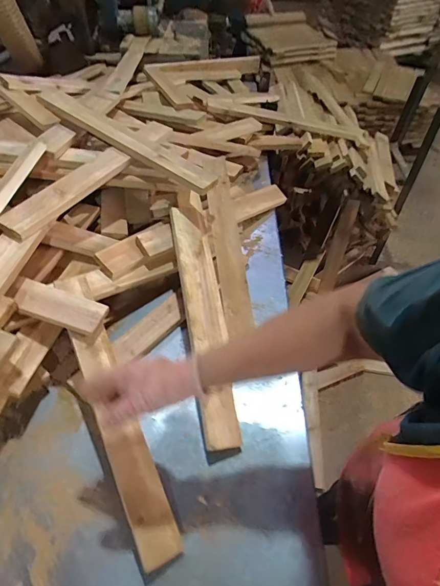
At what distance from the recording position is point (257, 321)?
2.776 feet

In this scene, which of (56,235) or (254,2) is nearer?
(56,235)

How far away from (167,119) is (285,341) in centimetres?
113.5

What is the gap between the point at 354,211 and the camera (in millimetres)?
1635

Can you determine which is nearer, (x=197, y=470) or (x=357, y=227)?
(x=197, y=470)

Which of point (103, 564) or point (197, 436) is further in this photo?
point (197, 436)

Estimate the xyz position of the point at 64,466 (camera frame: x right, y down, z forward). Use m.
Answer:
(-0.258, 0.289, 0.614)

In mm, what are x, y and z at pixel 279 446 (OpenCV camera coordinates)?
(104, 271, 652)

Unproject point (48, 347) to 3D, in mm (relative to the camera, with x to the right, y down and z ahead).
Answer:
(-318, 101, 687)

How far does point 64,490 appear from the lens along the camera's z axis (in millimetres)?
594

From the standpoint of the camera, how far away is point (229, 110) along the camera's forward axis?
4.621 feet

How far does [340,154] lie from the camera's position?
56.22 inches

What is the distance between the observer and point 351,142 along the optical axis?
59.04 inches

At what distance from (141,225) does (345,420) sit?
3.587ft

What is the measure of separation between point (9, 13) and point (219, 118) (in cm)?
107.1

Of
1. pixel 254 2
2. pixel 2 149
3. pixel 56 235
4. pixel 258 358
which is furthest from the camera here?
pixel 254 2

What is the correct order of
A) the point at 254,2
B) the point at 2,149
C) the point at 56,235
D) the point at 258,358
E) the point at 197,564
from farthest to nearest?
the point at 254,2, the point at 2,149, the point at 56,235, the point at 197,564, the point at 258,358

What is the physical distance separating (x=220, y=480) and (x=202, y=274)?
0.402 meters

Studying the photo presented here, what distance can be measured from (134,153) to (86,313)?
416 mm

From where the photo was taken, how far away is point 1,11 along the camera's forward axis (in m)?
1.570

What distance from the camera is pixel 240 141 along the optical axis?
1.284 metres

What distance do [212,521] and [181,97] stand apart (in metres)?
1.368

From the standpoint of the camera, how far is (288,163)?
138.4 centimetres
